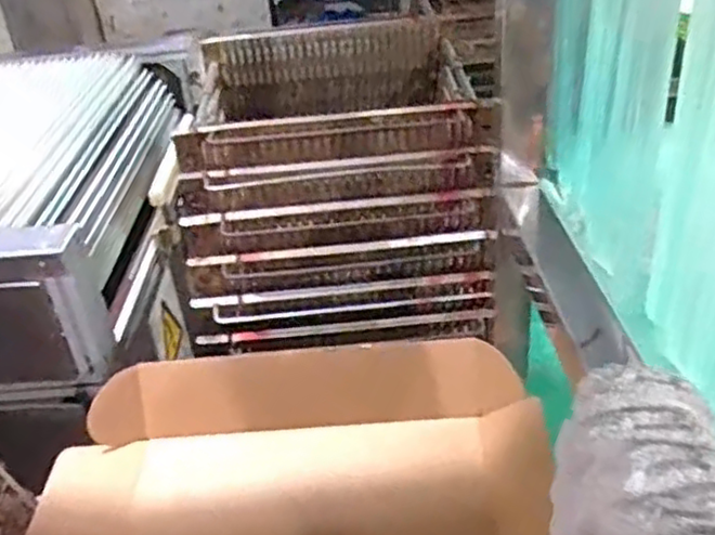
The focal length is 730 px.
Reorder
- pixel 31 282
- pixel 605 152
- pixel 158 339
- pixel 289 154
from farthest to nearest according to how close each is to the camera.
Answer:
pixel 605 152 → pixel 158 339 → pixel 289 154 → pixel 31 282

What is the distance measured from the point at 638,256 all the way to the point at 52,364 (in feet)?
6.129

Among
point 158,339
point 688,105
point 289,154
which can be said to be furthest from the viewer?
point 688,105

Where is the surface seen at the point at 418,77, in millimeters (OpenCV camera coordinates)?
(109, -339, 1297)

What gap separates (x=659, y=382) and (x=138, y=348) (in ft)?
2.532

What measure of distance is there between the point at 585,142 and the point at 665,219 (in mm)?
600

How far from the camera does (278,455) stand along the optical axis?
2.583 ft

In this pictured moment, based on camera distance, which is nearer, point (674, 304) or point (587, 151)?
point (674, 304)

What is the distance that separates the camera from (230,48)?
123.1 cm

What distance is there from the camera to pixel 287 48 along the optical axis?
125.7cm

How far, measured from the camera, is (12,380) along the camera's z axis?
2.868 ft

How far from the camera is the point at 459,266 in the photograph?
963mm

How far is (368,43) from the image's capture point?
4.181 feet

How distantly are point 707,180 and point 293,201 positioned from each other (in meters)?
1.233

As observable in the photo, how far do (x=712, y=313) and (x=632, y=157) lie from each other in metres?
0.623

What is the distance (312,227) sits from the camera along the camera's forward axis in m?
0.968

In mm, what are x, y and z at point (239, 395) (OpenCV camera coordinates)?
(-126, 137, 778)

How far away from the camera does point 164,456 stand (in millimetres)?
769

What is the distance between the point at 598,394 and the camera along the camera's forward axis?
0.386 metres

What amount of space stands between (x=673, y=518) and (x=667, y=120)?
1840 millimetres

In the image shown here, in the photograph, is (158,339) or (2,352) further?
(158,339)

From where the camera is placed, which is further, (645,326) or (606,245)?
(606,245)

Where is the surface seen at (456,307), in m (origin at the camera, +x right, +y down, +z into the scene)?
(0.133, 0.053, 0.973)
